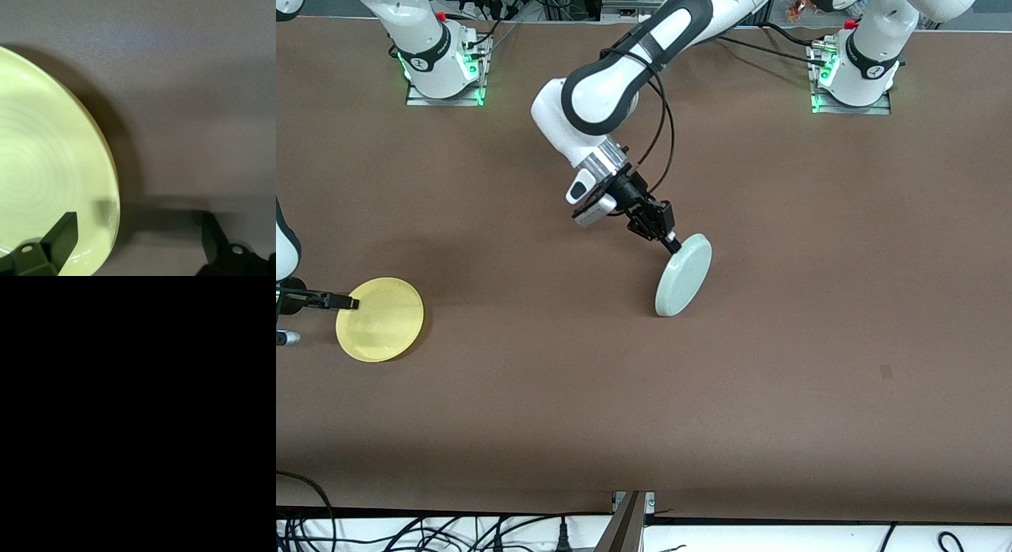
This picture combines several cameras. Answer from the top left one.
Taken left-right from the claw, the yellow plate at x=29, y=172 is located 7.9 cm left.
